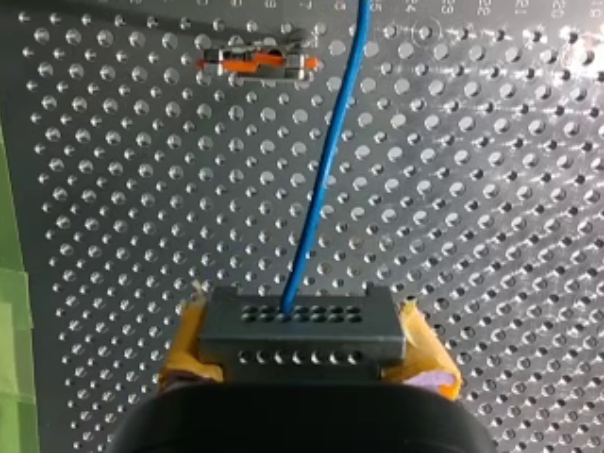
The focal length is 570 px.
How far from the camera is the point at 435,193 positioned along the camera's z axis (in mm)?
359

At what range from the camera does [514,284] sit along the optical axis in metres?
0.376

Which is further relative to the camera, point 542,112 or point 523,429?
point 523,429

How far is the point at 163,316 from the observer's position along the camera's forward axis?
40.5cm

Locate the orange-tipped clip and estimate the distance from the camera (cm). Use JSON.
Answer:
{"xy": [259, 63], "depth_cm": 18.6}

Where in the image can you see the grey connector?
(301, 327)

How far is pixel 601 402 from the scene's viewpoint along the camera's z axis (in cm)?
39.8

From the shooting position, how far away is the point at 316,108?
0.348 meters

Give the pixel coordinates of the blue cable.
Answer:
(323,178)

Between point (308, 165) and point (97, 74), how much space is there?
0.142 meters

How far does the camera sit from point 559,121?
0.339 meters

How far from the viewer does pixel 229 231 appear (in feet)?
1.244

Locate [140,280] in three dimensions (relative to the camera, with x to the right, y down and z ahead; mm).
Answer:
(-113, 38, 397)

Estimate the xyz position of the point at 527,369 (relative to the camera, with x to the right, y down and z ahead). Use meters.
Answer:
(0.156, 0.099, 0.395)

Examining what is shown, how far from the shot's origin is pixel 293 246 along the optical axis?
0.378m

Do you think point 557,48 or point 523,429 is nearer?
point 557,48

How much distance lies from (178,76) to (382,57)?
4.85 inches

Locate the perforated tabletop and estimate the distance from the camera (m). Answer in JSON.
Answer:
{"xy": [503, 234], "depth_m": 0.368}

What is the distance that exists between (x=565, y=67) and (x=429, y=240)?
12.6 cm

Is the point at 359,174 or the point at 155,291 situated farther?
the point at 155,291

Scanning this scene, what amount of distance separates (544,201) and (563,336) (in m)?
0.099
